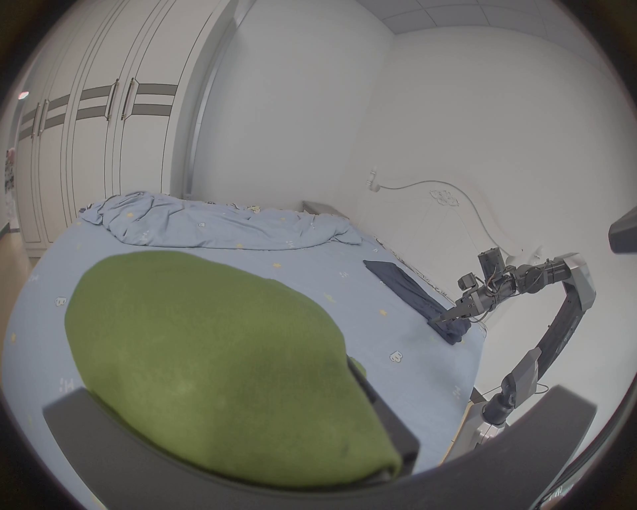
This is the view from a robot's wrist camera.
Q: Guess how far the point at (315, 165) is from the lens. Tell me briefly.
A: I'd estimate 173.0 cm.
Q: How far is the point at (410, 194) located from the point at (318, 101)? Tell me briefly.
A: Just about 125.5 cm.
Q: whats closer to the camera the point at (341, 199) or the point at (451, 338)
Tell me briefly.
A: The point at (451, 338), it seems.
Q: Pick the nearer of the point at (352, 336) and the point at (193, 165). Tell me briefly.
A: the point at (352, 336)
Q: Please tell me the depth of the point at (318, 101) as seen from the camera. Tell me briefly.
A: Close to 132.3 cm.
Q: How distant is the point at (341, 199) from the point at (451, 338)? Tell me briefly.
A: Somewhere around 168.9 cm.
